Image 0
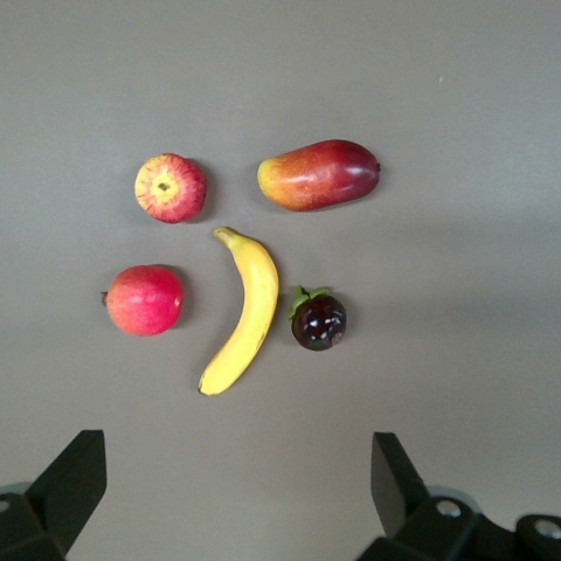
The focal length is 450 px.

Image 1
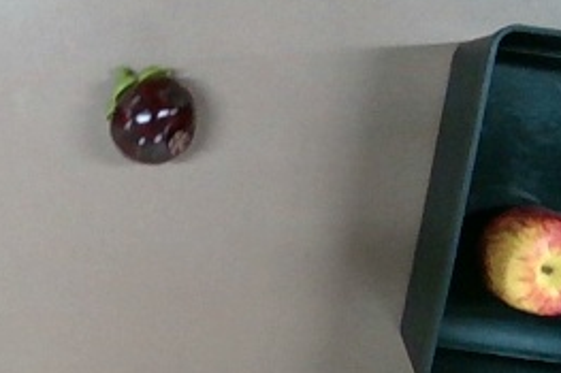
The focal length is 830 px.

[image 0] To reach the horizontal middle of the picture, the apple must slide right.
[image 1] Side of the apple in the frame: right.
